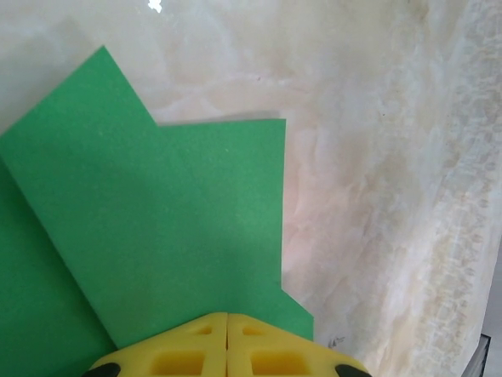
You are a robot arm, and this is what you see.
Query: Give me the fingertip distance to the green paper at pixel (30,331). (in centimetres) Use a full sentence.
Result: The distance separating the green paper at pixel (30,331) from the fingertips is 5.0 centimeters.
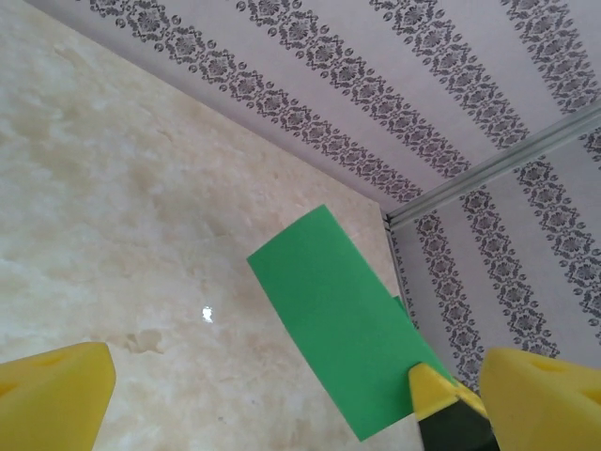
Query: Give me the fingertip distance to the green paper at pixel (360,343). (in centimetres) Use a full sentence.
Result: The distance separating the green paper at pixel (360,343) from the fingertips is 22.5 centimeters.
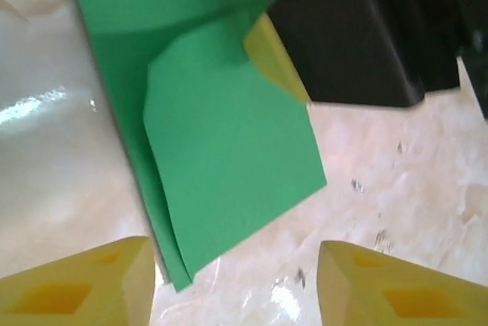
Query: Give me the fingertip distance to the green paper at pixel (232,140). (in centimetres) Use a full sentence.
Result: The distance separating the green paper at pixel (232,140) from the fingertips is 8.7 centimeters.
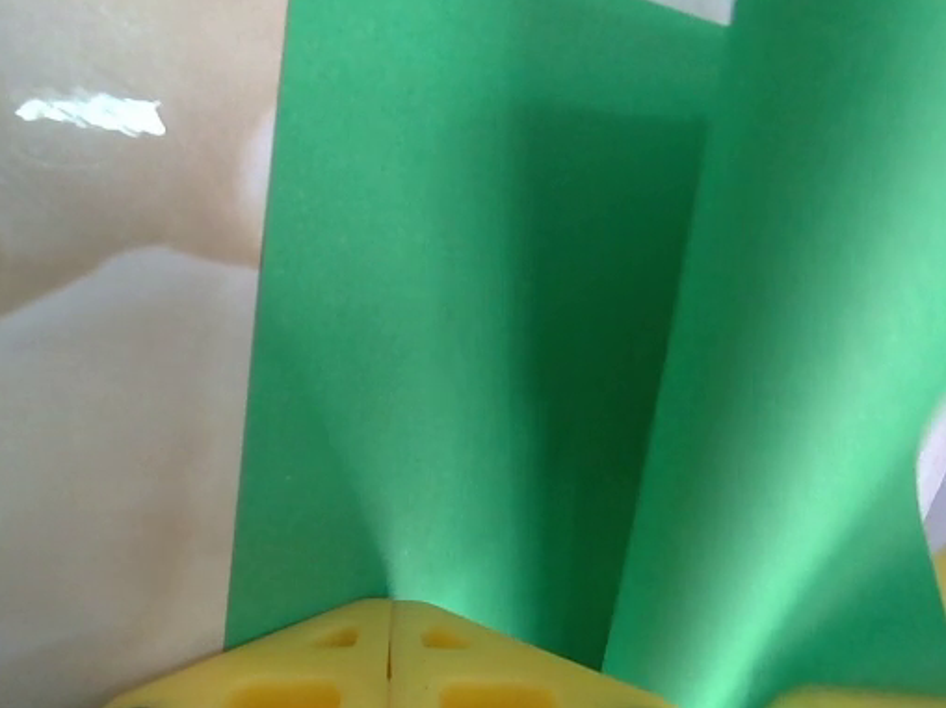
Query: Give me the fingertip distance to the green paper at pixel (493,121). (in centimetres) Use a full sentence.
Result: The distance separating the green paper at pixel (493,121) from the fingertips is 6.3 centimeters.
